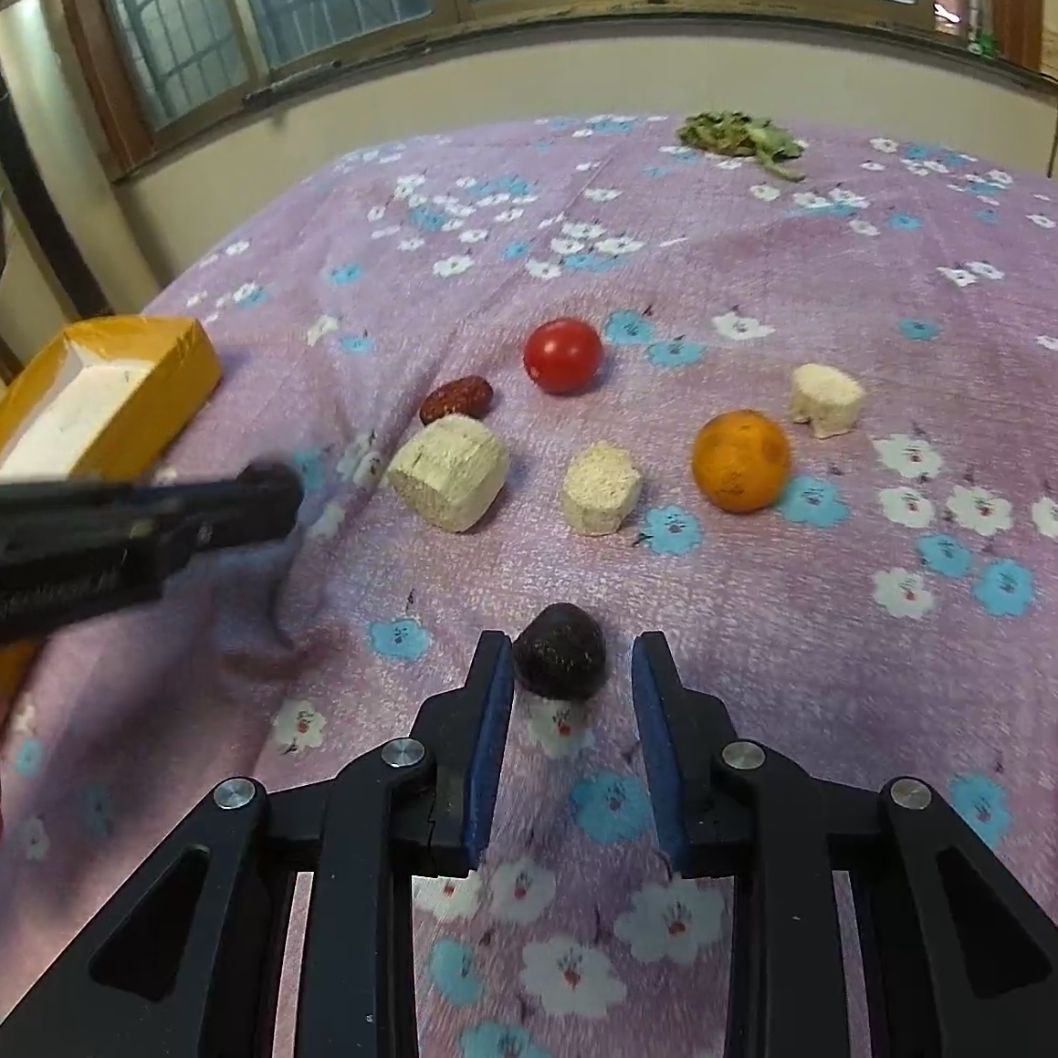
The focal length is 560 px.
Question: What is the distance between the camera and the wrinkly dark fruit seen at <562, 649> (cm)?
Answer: Around 13.9 cm.

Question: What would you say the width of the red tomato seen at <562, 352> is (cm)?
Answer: It's about 3.0 cm across.

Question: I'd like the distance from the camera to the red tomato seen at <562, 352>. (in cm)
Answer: I'd say 20.6 cm.

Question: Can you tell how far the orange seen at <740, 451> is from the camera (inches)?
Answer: It's about 6.3 in away.

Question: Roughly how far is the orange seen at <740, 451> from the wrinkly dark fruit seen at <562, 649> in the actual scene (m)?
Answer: Just about 0.077 m.

